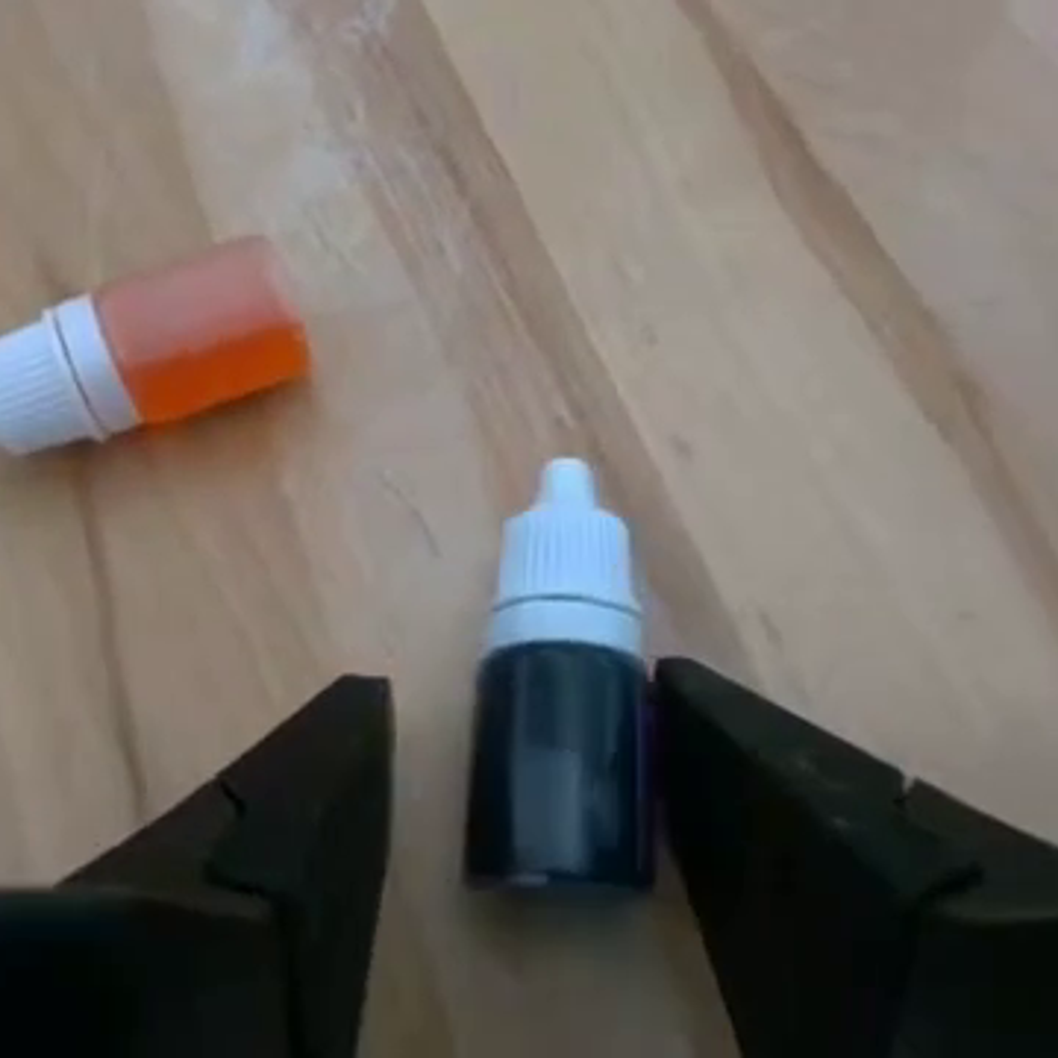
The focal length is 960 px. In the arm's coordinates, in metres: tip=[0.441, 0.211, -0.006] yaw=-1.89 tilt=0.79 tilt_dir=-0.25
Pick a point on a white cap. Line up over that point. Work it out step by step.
White cap: at (562, 598)
Spot straight below the gripper: (526, 696)
Error right in the image ~ 0.004 m
Error up in the image ~ 0.008 m
Image right, in the arm's axes = (cos(yaw), sin(yaw)) = (cos(-1.89), sin(-1.89)) = (-0.314, -0.949)
Image up, in the arm's axes = (-sin(yaw), cos(yaw)) = (0.949, -0.314)
Move = error right * image right + error up * image up = 0.004 * (-0.314, -0.949) + 0.008 * (0.949, -0.314) = (0.006, -0.006) m
Target = tip + move = (0.441, 0.211) + (0.006, -0.006) = (0.447, 0.205) m
Distance to move = sqrt(0.006**2 + (-0.006)**2) = 0.008 m
Lined up before the move (within 0.02 m)? 0.008 < 0.02, so yes
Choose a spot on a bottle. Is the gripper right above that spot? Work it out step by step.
Bottle: at (177, 339)
Spot straight below the gripper: (526, 696)
Error right in the image ~ -0.042 m
Error up in the image ~ 0.041 m
Image right, in the arm's axes = (cos(yaw), sin(yaw)) = (cos(-1.89), sin(-1.89)) = (-0.314, -0.949)
Image up, in the arm's axes = (-sin(yaw), cos(yaw)) = (0.949, -0.314)
Move = error right * image right + error up * image up = -0.042 * (-0.314, -0.949) + 0.041 * (0.949, -0.314) = (0.052, 0.027) m
Target = tip + move = (0.441, 0.211) + (0.052, 0.027) = (0.493, 0.238) m
Distance to move = sqrt(0.052**2 + 0.027**2) = 0.059 m
Lined up (within 0.02 m)? 0.059 >= 0.02, so no
